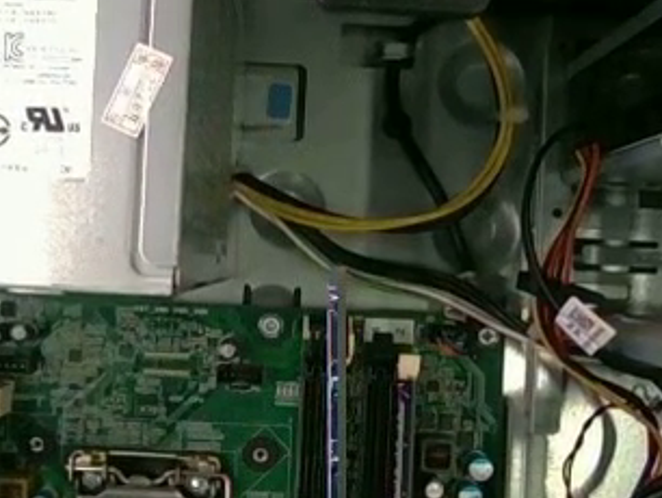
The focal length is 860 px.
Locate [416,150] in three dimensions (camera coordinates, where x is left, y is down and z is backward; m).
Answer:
(-0.029, -0.034, -0.298)

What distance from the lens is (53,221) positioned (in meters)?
0.145

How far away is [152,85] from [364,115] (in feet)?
0.526

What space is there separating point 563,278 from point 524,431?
6.5 centimetres

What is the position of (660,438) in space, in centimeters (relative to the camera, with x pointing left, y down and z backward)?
(-10.7, 6.1, -28.2)

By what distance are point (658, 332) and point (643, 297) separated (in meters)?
0.086

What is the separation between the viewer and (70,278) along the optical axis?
0.145 m

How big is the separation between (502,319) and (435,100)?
7.9cm

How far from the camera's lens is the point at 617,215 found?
29.8 centimetres

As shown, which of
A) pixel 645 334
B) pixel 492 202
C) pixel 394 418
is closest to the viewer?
pixel 645 334

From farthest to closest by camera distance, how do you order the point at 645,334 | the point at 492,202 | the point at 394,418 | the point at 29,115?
1. the point at 492,202
2. the point at 394,418
3. the point at 645,334
4. the point at 29,115

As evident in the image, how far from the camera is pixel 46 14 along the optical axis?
14.5 centimetres

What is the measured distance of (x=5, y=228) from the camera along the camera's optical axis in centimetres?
14.4

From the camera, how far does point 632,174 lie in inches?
10.52

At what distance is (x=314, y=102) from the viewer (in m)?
0.299

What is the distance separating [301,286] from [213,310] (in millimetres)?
32

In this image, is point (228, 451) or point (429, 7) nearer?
point (429, 7)

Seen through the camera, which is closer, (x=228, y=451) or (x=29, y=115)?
(x=29, y=115)

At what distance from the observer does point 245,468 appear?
285mm

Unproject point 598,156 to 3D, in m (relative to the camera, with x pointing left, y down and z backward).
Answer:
(-0.076, -0.026, -0.249)

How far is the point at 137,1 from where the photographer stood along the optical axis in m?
0.146

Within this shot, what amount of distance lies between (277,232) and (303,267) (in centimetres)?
1.5

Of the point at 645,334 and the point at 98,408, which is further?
the point at 98,408
